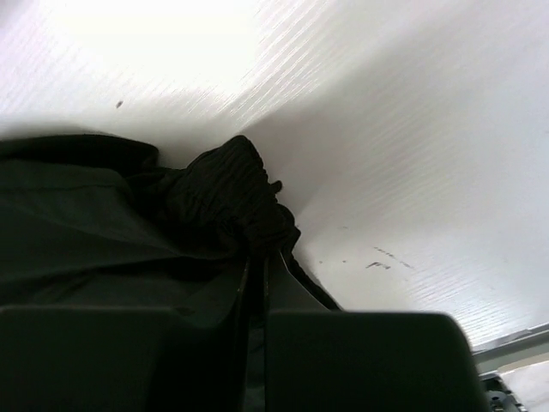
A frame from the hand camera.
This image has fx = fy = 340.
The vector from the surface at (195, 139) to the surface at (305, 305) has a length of 0.117 m.
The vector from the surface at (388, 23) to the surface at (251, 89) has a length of 0.064 m.
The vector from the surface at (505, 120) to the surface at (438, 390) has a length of 0.172 m.
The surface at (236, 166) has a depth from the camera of 0.142 m.
